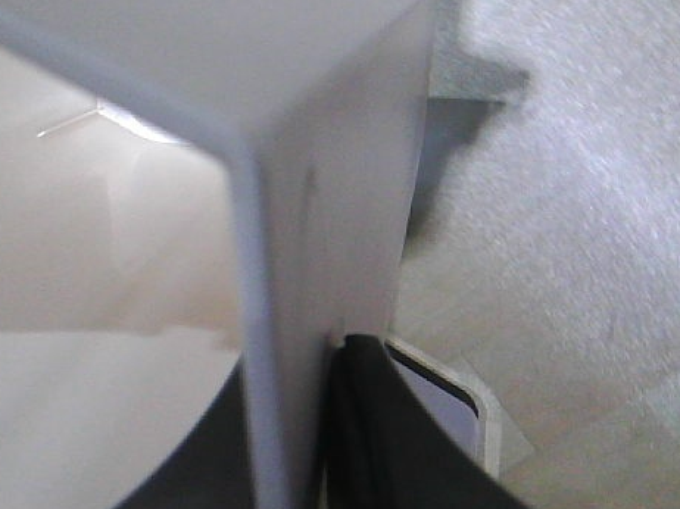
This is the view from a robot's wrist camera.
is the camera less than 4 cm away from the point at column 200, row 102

no

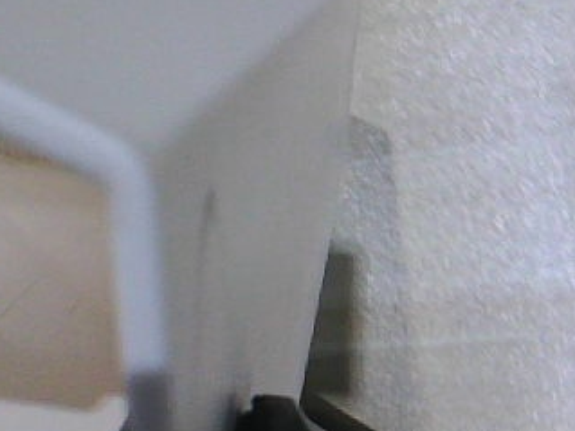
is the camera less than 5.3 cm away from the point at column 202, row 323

no

